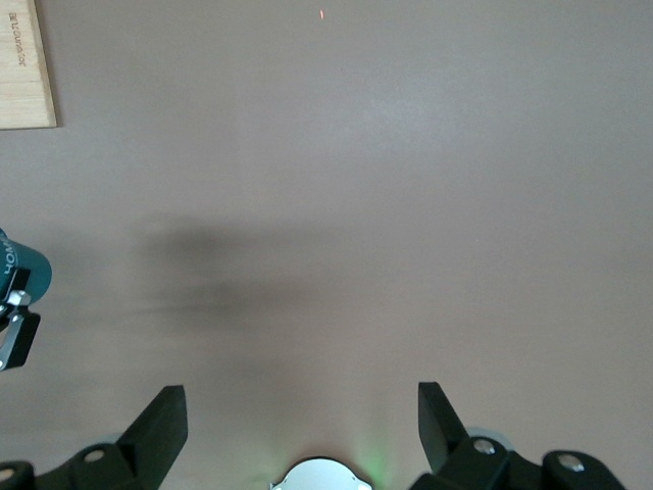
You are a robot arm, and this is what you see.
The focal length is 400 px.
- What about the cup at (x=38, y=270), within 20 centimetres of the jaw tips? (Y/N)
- N
